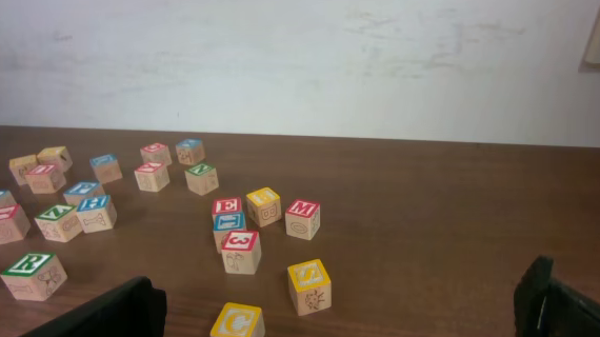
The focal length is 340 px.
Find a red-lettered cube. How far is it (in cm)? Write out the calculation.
Pixel: (45, 179)
Endpoints: (36, 166), (53, 192)
Apparent size = √((53 − 36)² + (192 − 166)²) = 31 px
Actual size ≈ 4.2 cm
Distance = focal length × actual size ÷ apparent size = 340 × 4.2 ÷ 31 = 46.1 cm
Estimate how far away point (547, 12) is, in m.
0.50
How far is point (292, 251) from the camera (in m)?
0.36
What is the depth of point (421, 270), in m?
0.34
